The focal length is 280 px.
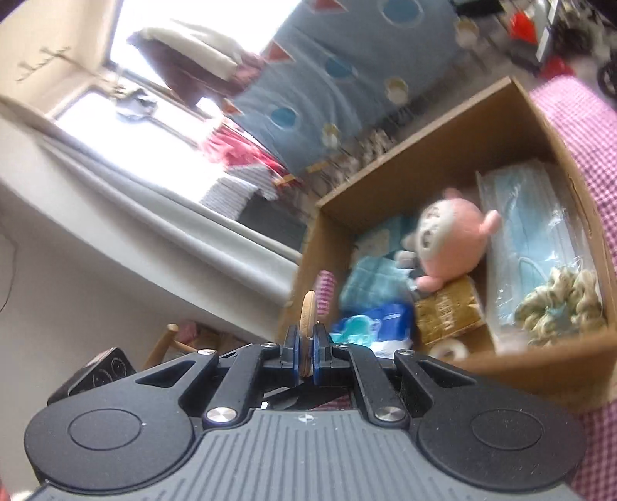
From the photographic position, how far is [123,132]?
169.4cm

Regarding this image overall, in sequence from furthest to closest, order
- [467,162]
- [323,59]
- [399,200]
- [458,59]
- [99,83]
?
1. [99,83]
2. [323,59]
3. [458,59]
4. [399,200]
5. [467,162]

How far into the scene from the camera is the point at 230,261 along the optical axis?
1.209m

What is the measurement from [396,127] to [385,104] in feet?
0.612

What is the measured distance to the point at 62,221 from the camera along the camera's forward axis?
91.4 centimetres

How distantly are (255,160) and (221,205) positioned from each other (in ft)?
2.574

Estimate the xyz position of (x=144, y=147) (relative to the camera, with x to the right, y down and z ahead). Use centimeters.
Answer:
(-133.3, -94.8, 194.2)

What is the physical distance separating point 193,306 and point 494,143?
48.70 inches

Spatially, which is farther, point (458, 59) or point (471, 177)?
point (458, 59)

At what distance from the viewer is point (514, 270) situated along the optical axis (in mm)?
226

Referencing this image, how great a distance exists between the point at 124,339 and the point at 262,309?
33.81 inches

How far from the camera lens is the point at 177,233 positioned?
3.702 feet

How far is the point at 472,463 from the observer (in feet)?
0.130

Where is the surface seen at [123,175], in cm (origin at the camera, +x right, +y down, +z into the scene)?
(-84.6, -40.5, 108.2)

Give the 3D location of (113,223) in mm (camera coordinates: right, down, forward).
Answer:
(-858, -179, 1060)

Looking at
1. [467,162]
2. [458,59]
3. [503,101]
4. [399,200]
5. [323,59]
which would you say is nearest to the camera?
[503,101]

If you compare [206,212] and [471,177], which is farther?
[206,212]

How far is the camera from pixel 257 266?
1.288 meters

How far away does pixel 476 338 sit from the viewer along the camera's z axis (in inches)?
9.03

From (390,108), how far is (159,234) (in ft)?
4.669

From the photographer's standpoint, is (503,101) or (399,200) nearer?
(503,101)

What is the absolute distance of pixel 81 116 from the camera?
1.526 metres

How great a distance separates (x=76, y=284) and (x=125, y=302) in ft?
1.116
